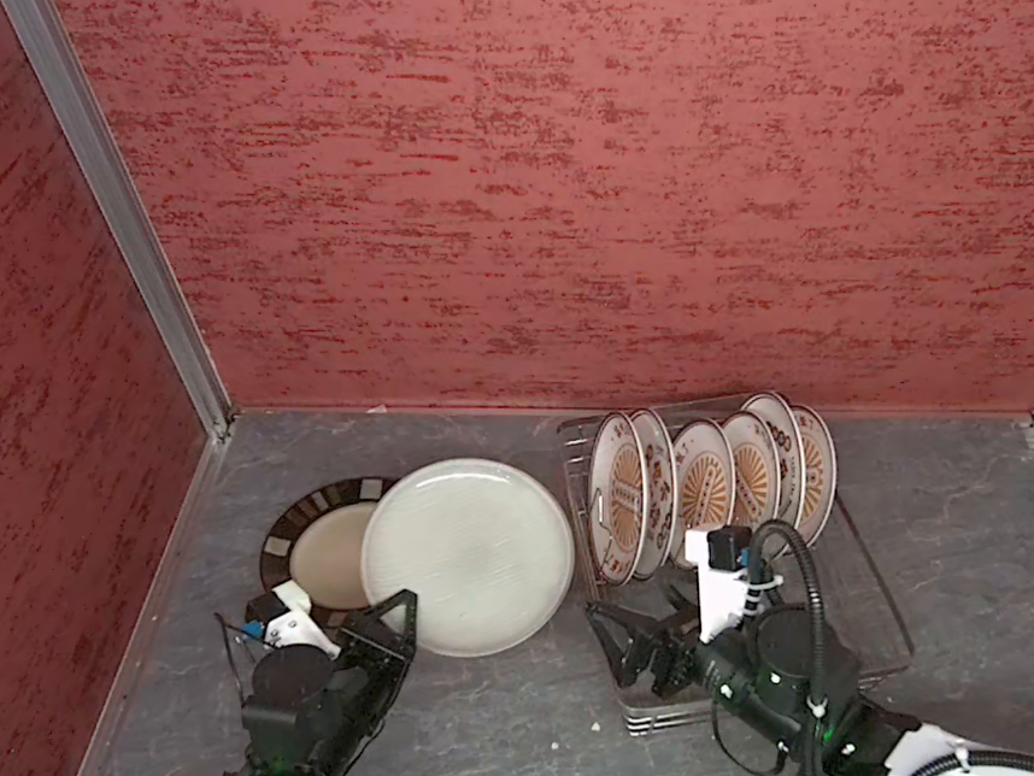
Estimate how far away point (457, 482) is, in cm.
88.6
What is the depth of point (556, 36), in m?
0.870
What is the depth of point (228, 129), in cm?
95.5
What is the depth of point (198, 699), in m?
0.960
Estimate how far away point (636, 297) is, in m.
1.124
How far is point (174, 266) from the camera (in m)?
1.103
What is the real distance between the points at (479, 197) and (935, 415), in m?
0.720
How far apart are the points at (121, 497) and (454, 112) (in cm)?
59.2
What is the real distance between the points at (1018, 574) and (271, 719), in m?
0.888
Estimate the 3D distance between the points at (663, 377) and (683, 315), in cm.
12.6
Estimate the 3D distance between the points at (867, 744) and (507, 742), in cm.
41.8
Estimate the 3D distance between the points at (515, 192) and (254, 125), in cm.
28.9
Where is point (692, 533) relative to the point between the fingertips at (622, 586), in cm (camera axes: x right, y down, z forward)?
5.4, -5.1, -8.4
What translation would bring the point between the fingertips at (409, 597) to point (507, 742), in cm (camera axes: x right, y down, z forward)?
8.6, 16.5, 9.0
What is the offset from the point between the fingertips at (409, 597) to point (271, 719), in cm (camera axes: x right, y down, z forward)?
-4.8, 6.0, -22.6
